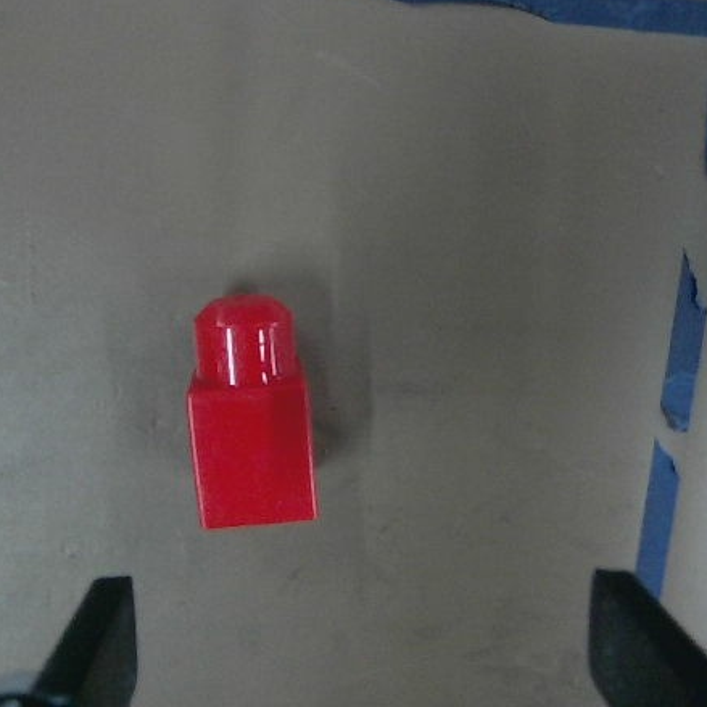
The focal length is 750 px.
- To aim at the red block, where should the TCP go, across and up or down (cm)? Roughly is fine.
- The offset is 3 cm left and 4 cm up.
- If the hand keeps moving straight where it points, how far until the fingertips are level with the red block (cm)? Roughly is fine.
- Around 3 cm forward.
